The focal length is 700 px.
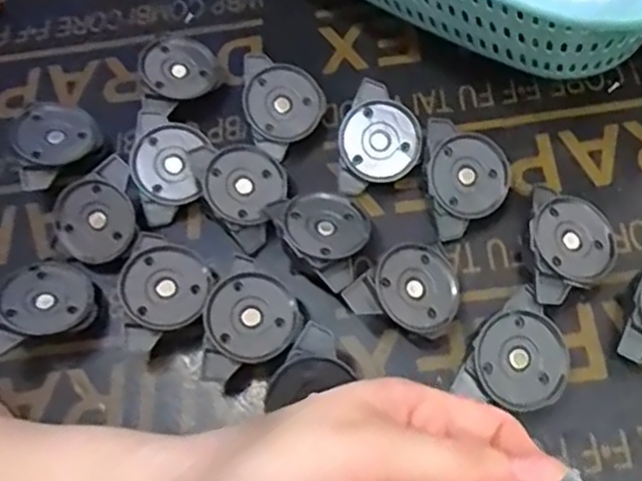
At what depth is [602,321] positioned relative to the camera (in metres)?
0.32

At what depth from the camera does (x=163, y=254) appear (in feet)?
1.18

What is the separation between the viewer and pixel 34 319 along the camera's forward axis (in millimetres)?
350

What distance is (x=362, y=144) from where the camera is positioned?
361 mm

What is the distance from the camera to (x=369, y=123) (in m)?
0.36

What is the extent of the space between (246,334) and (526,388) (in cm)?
13.0

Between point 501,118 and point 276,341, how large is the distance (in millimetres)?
173

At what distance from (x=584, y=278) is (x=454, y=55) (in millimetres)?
160

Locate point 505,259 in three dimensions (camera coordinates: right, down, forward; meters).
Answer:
(0.093, 0.009, 0.341)

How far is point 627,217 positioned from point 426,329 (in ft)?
0.39

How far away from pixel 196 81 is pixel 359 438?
261 mm

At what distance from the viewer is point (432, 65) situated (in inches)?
15.67

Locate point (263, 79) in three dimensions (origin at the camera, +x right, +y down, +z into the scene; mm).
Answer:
(-30, -88, 379)

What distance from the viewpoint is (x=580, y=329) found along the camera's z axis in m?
0.32

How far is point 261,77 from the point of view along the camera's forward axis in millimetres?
379

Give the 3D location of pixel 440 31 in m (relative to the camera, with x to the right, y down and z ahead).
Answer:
(0.068, -0.117, 0.378)

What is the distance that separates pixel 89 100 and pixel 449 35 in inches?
8.81

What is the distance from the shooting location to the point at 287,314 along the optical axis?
0.34 m
